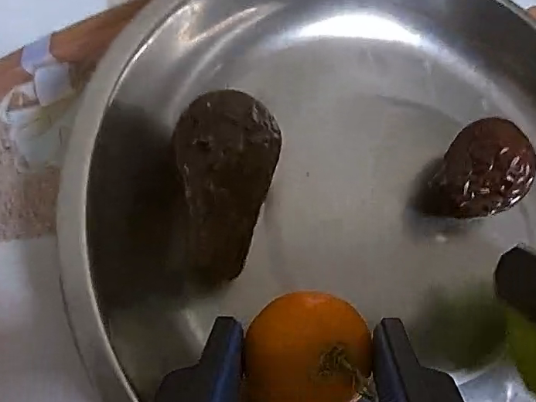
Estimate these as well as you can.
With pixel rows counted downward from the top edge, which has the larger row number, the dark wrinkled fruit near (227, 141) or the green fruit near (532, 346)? the green fruit
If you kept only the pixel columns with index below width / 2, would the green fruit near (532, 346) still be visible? no
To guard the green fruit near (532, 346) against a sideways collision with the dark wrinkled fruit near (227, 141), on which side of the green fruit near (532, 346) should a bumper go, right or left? left
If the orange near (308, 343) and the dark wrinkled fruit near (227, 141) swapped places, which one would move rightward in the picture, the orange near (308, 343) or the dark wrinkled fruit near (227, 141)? the dark wrinkled fruit
